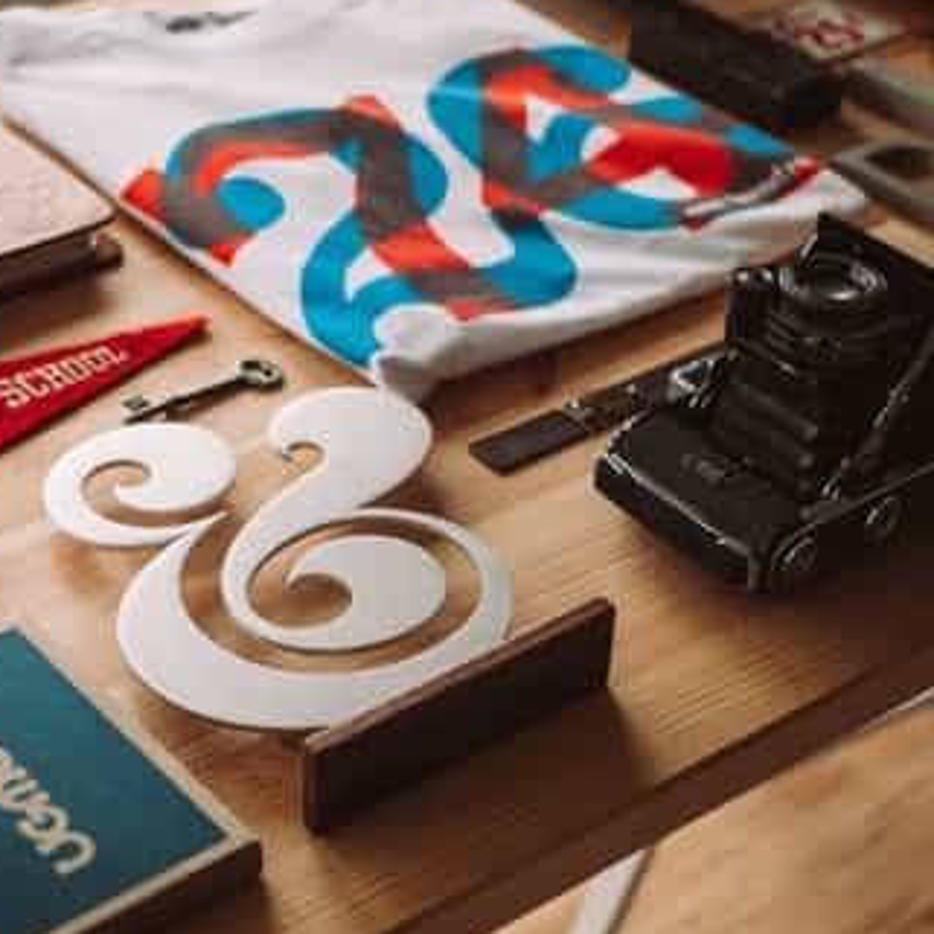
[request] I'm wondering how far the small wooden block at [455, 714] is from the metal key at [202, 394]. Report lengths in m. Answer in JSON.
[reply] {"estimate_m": 0.25}
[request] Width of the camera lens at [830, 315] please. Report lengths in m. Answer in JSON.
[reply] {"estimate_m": 0.05}
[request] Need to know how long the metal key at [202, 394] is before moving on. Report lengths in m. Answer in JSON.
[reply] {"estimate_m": 0.07}
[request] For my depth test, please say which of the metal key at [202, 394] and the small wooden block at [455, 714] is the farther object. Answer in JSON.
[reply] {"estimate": "metal key"}
